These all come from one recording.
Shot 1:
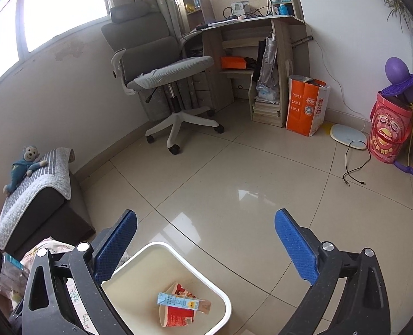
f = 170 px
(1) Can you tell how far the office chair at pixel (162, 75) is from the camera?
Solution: The depth is 0.708 m.
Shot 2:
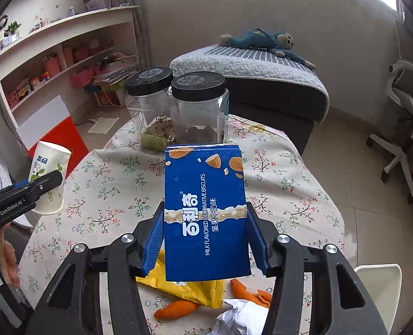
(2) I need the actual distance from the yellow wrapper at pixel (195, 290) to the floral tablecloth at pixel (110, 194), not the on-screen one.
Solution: Around 0.239 m.
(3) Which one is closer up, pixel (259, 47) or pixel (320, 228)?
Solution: Pixel (320, 228) is closest.
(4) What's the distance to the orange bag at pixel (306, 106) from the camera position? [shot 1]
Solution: Close to 0.779 m.
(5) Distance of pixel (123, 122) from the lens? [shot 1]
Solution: Its depth is about 1.204 m.
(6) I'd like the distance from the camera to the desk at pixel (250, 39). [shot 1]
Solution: Approximately 0.973 m.
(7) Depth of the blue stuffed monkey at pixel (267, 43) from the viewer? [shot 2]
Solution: The blue stuffed monkey at pixel (267, 43) sits about 0.596 m away.
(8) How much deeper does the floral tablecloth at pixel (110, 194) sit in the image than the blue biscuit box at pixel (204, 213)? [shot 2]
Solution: Roughly 0.192 m farther from the camera.
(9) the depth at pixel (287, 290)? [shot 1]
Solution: Roughly 0.376 m from the viewpoint.
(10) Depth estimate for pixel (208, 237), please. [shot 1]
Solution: Roughly 0.589 m from the viewpoint.
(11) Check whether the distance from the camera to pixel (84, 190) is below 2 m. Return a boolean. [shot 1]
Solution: True
